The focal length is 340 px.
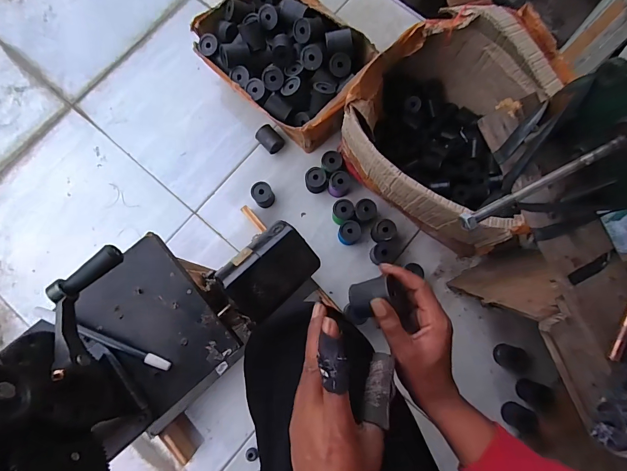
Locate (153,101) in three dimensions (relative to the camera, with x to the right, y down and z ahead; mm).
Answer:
(-377, -316, 806)

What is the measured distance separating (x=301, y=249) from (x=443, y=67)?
53.0 cm

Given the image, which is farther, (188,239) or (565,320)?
(188,239)

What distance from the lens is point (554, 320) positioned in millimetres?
403

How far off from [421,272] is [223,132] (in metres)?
0.532

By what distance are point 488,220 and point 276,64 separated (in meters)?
0.503

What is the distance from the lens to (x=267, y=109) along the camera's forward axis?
2.252 feet

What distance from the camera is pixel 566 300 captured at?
0.393 meters

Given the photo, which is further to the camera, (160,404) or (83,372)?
(160,404)

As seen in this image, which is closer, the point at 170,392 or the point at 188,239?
the point at 170,392

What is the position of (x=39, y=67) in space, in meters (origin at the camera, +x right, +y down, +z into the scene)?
(-0.657, -0.402, 0.820)

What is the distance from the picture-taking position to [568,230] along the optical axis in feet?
1.245

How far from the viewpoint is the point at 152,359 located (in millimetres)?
323

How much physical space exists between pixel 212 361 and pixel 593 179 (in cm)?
42.3

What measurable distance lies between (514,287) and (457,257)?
0.598 feet

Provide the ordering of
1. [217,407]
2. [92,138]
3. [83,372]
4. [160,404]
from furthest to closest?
[92,138] > [217,407] > [160,404] > [83,372]

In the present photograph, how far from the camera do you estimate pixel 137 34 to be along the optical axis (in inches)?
33.05

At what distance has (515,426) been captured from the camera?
0.649m

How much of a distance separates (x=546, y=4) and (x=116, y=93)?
6.245 feet

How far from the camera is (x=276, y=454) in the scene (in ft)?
1.175

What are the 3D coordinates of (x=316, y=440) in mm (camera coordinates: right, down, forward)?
(3, 177, 296)

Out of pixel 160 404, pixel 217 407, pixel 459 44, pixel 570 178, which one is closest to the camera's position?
pixel 160 404

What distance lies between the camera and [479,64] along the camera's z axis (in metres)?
0.619
